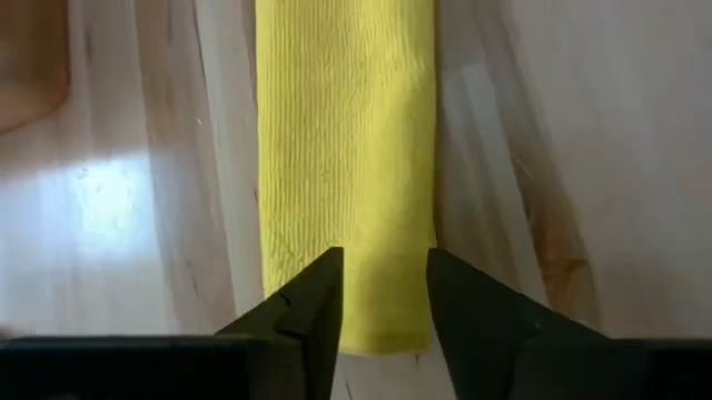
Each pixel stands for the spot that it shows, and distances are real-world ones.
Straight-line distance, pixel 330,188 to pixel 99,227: 149 mm.
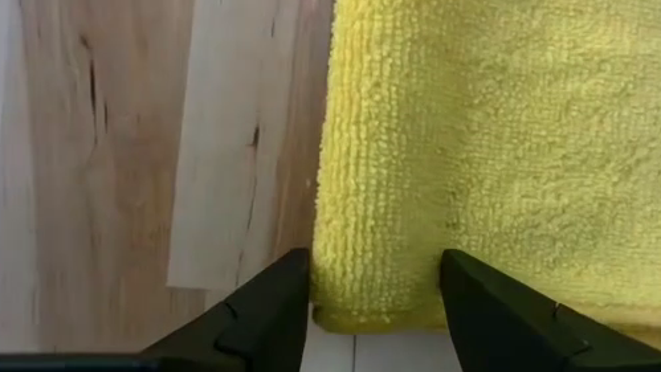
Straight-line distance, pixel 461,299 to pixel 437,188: 28 mm.
